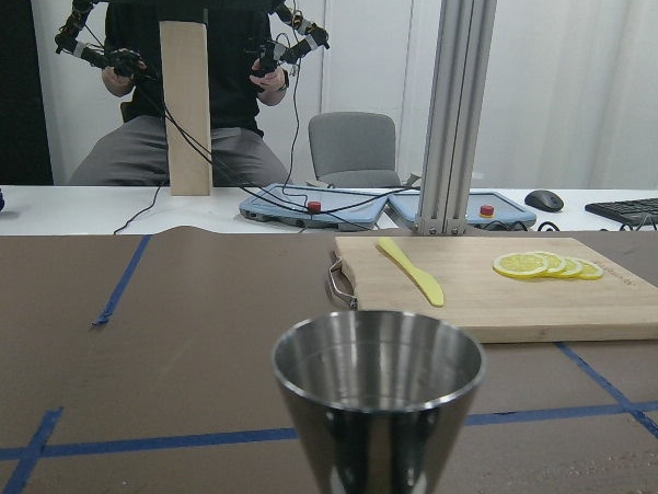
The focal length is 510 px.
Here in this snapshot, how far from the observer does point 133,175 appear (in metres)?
1.41

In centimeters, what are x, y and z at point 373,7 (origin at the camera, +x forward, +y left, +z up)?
(239.8, -21.1, 112.5)

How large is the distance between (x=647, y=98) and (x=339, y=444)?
2624 mm

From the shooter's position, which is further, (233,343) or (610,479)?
(233,343)

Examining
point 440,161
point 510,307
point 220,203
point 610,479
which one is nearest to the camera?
point 610,479

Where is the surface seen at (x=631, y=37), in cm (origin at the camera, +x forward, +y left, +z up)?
(227.3, -135.7, 94.0)

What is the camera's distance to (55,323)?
449mm

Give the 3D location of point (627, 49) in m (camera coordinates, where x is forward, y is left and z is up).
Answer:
(2.295, -1.355, 0.894)

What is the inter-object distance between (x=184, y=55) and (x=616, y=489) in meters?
1.15

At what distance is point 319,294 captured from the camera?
0.53m

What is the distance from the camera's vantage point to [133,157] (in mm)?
1436

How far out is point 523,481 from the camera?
0.977 ft

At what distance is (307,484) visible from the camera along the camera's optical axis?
29.0cm

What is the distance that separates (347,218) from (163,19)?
23.68 inches

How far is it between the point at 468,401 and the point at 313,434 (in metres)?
0.04

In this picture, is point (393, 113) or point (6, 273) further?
point (393, 113)

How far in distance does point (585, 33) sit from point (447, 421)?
113.95 inches

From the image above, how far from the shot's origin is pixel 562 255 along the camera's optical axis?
2.013 ft

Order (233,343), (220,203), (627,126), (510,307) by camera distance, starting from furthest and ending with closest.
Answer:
1. (627,126)
2. (220,203)
3. (510,307)
4. (233,343)

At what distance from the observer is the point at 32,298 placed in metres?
0.49

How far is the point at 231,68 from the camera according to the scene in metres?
1.54

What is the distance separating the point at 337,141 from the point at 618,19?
4.733ft

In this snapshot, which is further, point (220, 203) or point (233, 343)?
point (220, 203)
